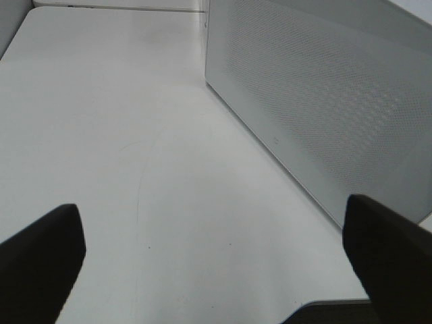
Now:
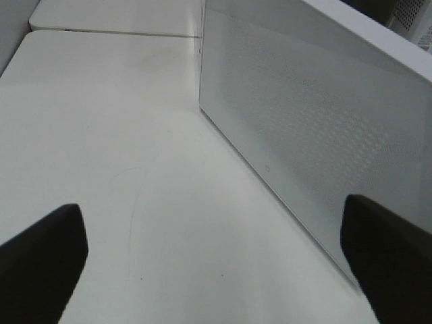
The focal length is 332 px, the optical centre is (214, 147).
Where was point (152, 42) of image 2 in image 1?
[156, 17]
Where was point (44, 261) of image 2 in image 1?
on the gripper
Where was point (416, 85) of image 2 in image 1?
[430, 44]
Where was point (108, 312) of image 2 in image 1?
[117, 280]
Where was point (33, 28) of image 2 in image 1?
[36, 5]
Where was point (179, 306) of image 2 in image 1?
[187, 274]
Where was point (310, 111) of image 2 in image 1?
[318, 79]
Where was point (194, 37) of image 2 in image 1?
[200, 11]
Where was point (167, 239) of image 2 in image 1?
[175, 211]
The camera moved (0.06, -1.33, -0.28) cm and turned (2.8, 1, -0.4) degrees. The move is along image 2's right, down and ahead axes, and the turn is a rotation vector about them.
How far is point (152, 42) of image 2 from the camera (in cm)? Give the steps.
Same point in image 1: (156, 17)
Lens distortion: small
Corrected for the turn = (156, 17) rotated by (-2.8, -1, 0.4) degrees = (152, 35)
Parallax in y = 35 - 42 = -7 px, too small to triangulate
Depth ≈ 69.0 cm
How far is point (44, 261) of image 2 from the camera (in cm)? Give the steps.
Same point in image 1: it moves with the camera, so can't triangulate
Depth ≈ 9.5 cm
